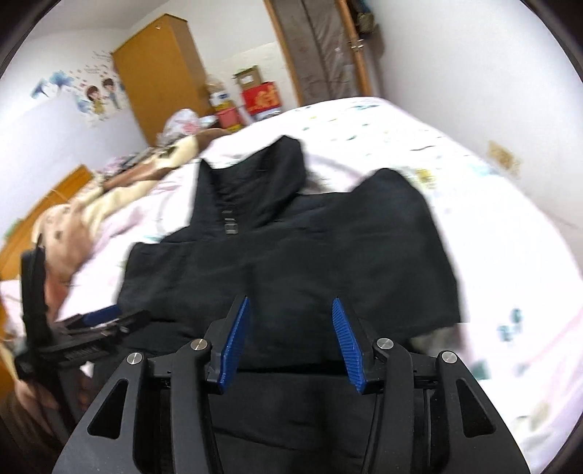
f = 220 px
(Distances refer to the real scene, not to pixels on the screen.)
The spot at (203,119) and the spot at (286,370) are 2.20 metres apart.
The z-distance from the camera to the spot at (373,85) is 2.01 metres.
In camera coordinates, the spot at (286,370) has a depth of 0.17 metres.
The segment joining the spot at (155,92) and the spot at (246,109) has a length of 1.08 metres.
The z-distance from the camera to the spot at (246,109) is 2.21 metres.
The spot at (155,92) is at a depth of 1.63 metres.
